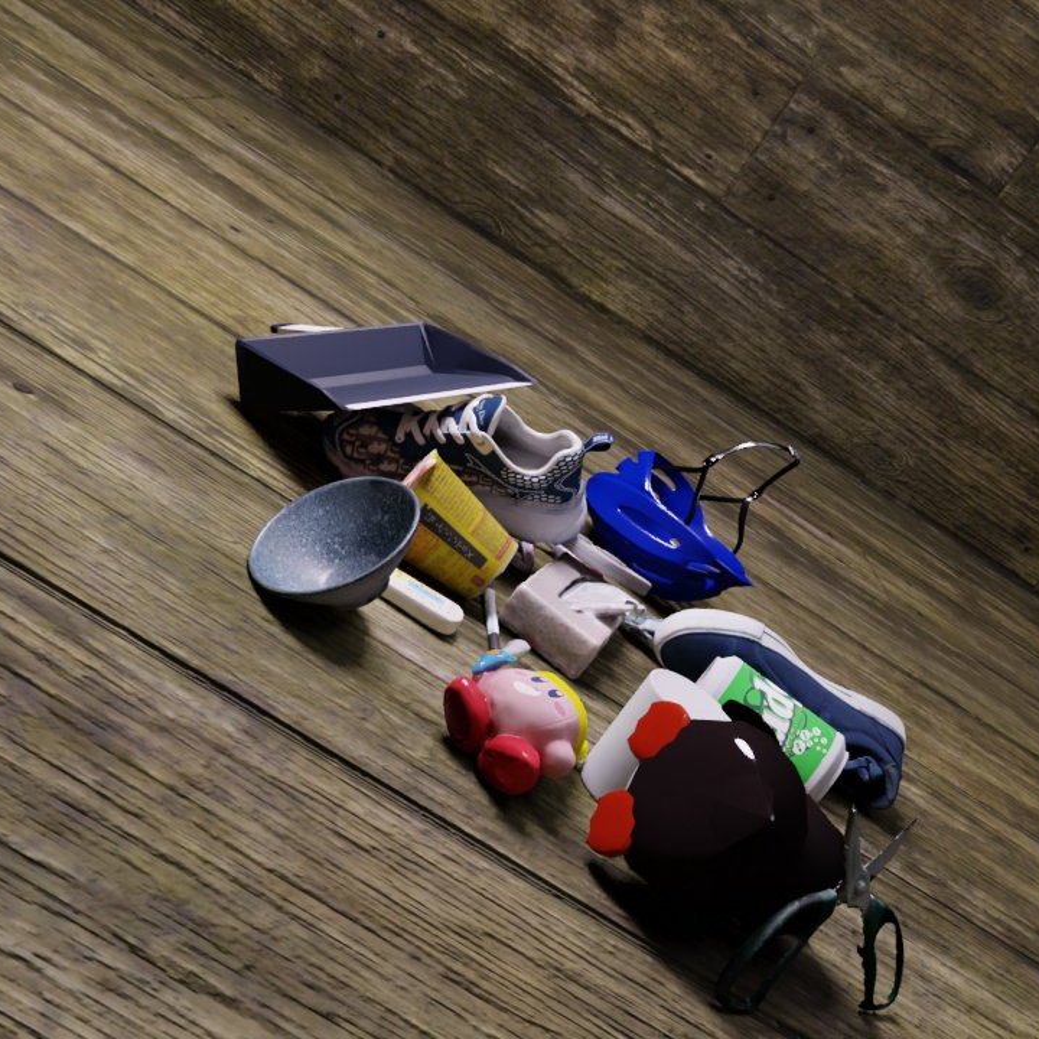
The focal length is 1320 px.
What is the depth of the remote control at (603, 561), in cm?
134.8
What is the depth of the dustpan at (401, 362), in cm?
130.3
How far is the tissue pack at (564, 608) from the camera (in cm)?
124.0
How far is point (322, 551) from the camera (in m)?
0.98
